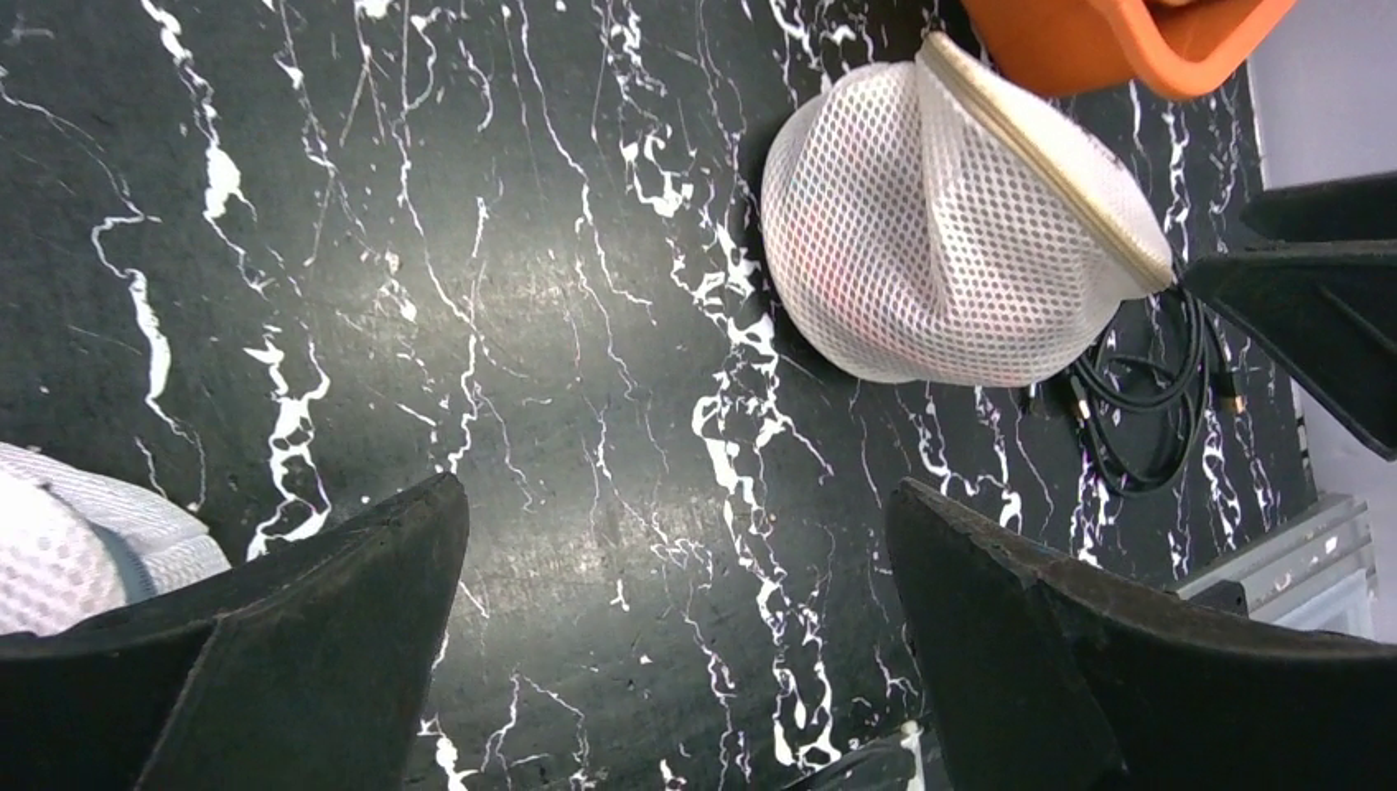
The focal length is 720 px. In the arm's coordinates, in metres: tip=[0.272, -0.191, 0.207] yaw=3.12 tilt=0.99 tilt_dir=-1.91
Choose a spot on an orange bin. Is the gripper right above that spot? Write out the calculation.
Orange bin: at (1069, 45)
Spot straight below the gripper: (500, 455)
Offset right in the image ~ 0.293 m
Offset up in the image ~ 0.224 m
Image right, in the arm's axes = (cos(yaw), sin(yaw)) = (cos(3.12), sin(3.12)) = (-1.000, 0.022)
Image up, in the arm's axes = (-sin(yaw), cos(yaw)) = (-0.022, -1.000)
Move = offset right * image right + offset up * image up = 0.293 * (-1.000, 0.022) + 0.224 * (-0.022, -1.000) = (-0.298, -0.218) m
Target = tip + move = (0.272, -0.191) + (-0.298, -0.218) = (-0.026, -0.409) m
Distance to move = sqrt((-0.298)**2 + (-0.218)**2) = 0.369 m
Lined up (within 0.02 m)? 0.369 >= 0.02, so no
